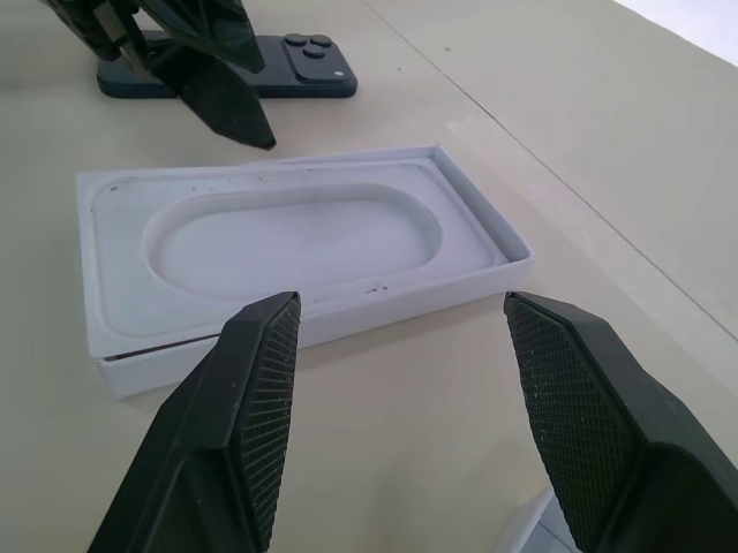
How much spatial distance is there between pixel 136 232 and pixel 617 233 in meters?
0.256

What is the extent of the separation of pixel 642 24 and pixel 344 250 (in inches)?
22.76

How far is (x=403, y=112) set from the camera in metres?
0.324

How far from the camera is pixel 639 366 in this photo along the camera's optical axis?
6.6 cm

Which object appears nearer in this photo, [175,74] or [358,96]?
[175,74]

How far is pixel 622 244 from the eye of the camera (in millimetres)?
262

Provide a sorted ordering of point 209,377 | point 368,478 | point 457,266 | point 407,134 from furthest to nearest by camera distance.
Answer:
point 407,134
point 457,266
point 368,478
point 209,377

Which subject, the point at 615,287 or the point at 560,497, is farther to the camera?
the point at 615,287

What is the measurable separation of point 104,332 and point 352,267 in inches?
3.90

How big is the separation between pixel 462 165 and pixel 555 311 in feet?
0.734

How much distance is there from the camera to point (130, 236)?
0.572 ft

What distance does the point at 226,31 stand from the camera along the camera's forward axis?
187mm

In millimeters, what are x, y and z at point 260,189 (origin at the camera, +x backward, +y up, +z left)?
(-208, 39, 47)

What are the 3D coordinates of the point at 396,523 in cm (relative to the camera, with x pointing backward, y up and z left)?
(-14.1, -7.7, -1.0)

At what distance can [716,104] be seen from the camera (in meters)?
0.423

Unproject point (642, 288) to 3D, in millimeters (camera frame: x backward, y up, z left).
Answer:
(-240, -7, -148)

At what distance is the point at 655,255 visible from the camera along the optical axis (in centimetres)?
26.0

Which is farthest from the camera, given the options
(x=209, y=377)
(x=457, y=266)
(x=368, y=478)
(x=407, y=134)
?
(x=407, y=134)

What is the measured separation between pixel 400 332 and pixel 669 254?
0.180 meters

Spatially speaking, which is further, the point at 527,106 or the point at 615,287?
the point at 527,106

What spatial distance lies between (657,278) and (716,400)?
72 mm

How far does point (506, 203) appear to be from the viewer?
0.890 ft

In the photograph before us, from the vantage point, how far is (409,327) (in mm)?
196
